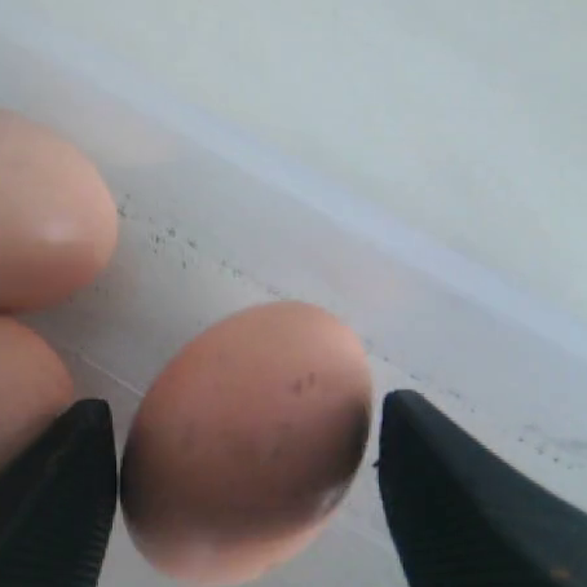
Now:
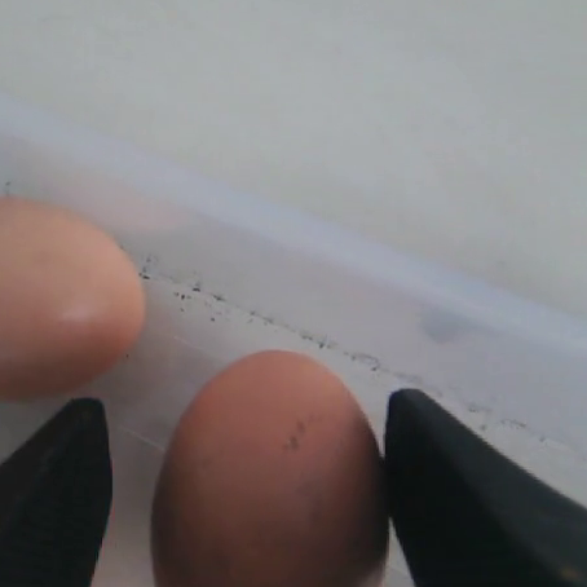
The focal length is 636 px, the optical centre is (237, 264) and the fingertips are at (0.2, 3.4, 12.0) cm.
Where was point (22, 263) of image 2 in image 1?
[3, 178]
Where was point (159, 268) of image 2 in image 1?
[137, 206]
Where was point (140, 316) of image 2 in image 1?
[112, 251]
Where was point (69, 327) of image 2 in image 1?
[43, 250]
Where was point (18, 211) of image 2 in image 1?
[3, 125]
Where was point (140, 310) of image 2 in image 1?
[113, 246]
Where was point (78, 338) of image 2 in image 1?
[51, 262]
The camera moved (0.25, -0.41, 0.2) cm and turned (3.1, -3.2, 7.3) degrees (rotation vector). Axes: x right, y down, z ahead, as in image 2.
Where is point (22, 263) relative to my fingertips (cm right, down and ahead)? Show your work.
Same point in image 1: (3, 178)
Lens distortion: small
Corrected for the turn = (3, 178) rotated by (-3.1, 3.2, -7.3) degrees = (37, 241)
Disparity in y = 241 - 263 = -22 px
Pixels from centre = 241 - 264 = -23 px
Depth = (focal length × move down - pixels from centre × move ahead) / disparity = (636 × (-0.41) - (-23) × 0.2) / (-22) = (-260.76 - (-4.6)) / (-22) = -256.16 / (-22) = 11.6 cm
Right of the camera = (x - centre x) × depth / focal length = (22 - 237) × 11.6 / 636 = -3.9 cm
Down from the camera = (y - centre y) × depth / focal length = (263 - 264) × 11.6 / 636 = 0.0 cm
From the fingertips = (right, down, depth) - fingertips = (-3.9, 0.0, 11.6) - (0.2, 3.4, 12.0) = (-4.1, -3.4, -0.4) cm
Between the fingers? no
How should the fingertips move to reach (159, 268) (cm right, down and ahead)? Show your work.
Same point in image 1: (137, 206)
Lens distortion: small
Corrected for the turn = (137, 206) rotated by (-3.1, 3.2, -7.3) degrees = (169, 252)
Disparity in y = 252 - 268 = -16 px
Pixels from centre = 252 - 264 = -12 px
Depth = (focal length × move down - pixels from centre × move ahead) / disparity = (636 × (-0.41) - (-12) × 0.2) / (-16) = (-260.76 - (-2.4)) / (-16) = -258.36 / (-16) = 16.1 cm
Right of the camera = (x - centre x) × depth / focal length = (159 - 237) × 16.1 / 636 = -2.0 cm
Down from the camera = (y - centre y) × depth / focal length = (268 - 264) × 16.1 / 636 = 0.1 cm
From the fingertips = (right, down, depth) - fingertips = (-2.0, 0.1, 16.1) - (0.2, 3.4, 12.0) = (-2.2, -3.3, 4.1) cm
Between the fingers? no
